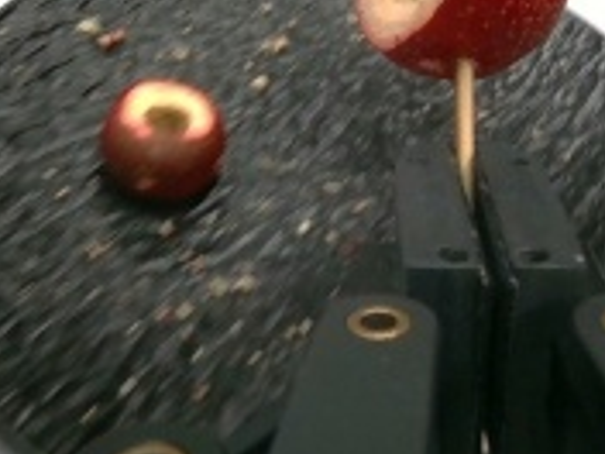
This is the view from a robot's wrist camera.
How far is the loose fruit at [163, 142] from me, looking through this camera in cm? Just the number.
17.8

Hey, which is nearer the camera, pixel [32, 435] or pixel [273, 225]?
pixel [32, 435]

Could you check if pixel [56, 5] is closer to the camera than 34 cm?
Yes.

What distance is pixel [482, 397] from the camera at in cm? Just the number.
8.3

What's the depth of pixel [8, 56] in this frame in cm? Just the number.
19.9

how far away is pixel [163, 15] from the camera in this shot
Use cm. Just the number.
22.6

